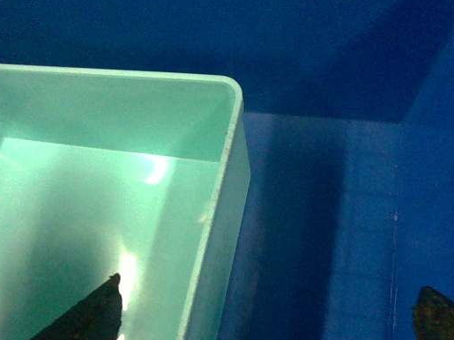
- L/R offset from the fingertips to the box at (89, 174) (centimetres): left 13.5
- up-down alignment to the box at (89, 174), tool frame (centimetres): down 5.5
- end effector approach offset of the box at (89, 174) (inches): 8.0
